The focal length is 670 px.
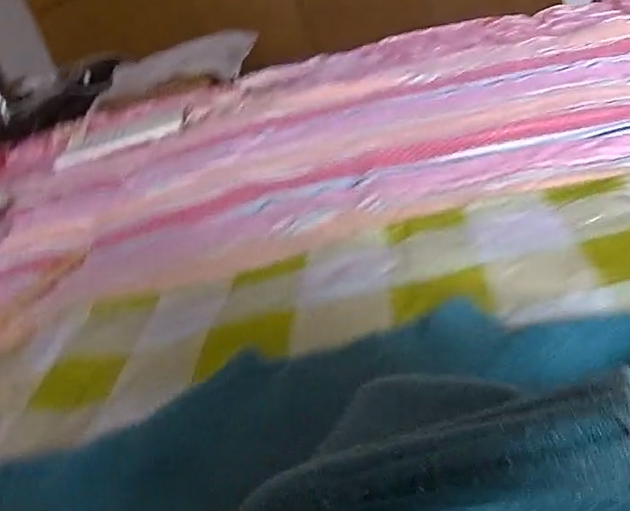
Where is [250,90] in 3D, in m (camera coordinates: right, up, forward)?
(-0.099, 0.269, 1.069)

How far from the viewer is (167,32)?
6.987ft

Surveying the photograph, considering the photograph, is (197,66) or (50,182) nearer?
(50,182)

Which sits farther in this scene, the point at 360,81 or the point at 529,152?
the point at 360,81

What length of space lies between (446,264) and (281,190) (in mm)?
252

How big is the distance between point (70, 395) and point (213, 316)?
0.105 metres

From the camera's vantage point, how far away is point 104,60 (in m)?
1.651

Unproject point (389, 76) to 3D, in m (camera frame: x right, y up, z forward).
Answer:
(0.100, 0.239, 0.872)

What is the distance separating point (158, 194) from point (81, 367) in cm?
34.6

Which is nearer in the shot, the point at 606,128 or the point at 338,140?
the point at 606,128

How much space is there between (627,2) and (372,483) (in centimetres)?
111.1

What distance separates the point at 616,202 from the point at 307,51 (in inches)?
73.09

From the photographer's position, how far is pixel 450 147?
0.579 m

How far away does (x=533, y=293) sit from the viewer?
33.8 cm

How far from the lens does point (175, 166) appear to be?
80.8 centimetres

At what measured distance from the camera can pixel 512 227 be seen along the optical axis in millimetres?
413

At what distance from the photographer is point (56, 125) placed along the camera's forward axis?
4.397 feet

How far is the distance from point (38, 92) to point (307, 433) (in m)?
1.465

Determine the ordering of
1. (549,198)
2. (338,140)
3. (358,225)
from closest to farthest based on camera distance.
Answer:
(549,198), (358,225), (338,140)

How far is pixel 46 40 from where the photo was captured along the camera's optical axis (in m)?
2.157

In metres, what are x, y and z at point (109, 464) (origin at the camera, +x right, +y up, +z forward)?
(-0.094, -0.095, 0.289)

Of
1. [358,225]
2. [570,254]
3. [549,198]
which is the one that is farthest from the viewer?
[358,225]

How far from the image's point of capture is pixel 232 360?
0.334 meters
